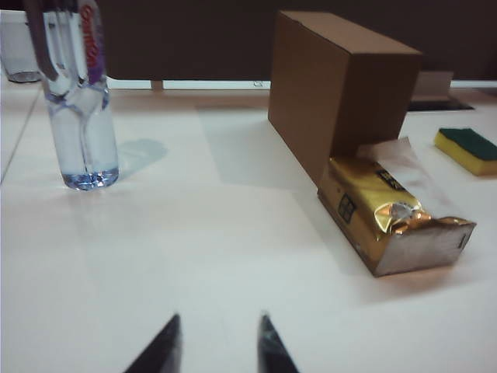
**Question:** Which side of the gripper, from the camera's view, would a correct description put the bottle at 64,26 on, right or left?
a: left b: right
**Answer:** a

**Question:** Which way should the tissue box at 390,229 be pushed to move it toward the nearest side edge of the photo, left or right?
a: right b: left
**Answer:** a

**Question:** Would the bottle at 64,26 be in the half of this photo touching the neighbouring image if the neighbour went on the left?
a: yes b: no
**Answer:** a

